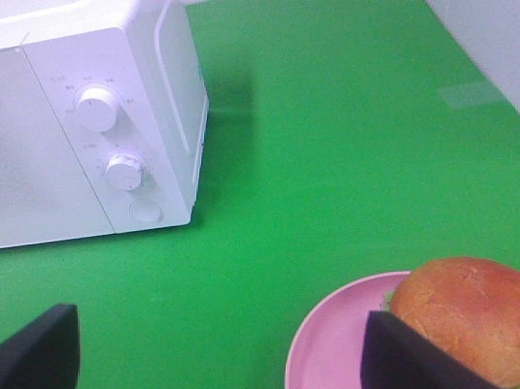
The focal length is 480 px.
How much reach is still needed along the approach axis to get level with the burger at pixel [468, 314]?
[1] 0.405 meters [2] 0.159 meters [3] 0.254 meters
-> 2
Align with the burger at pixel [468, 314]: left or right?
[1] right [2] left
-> 1
